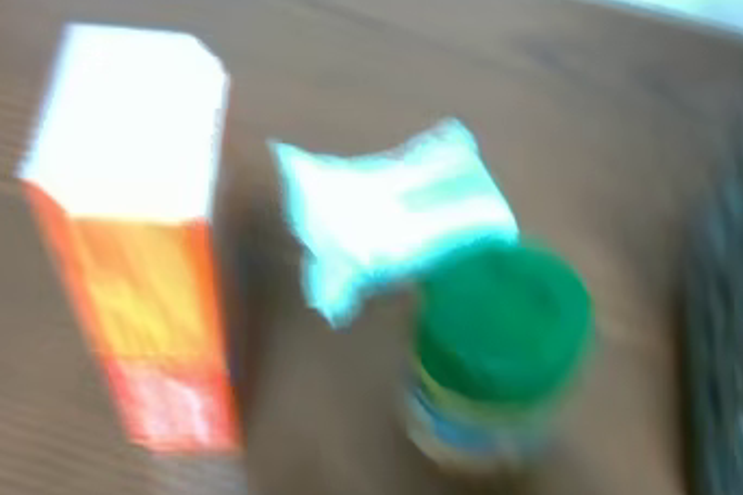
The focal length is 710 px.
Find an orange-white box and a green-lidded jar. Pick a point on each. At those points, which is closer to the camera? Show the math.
Orange-white box: pixel (120, 166), depth ≈ 18.4 cm
Green-lidded jar: pixel (502, 328), depth ≈ 24.8 cm
Compare the depths: 18.4 < 24.8
Closer: orange-white box
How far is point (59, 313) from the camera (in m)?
0.319
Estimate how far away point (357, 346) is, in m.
0.333
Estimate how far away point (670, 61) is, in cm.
52.4
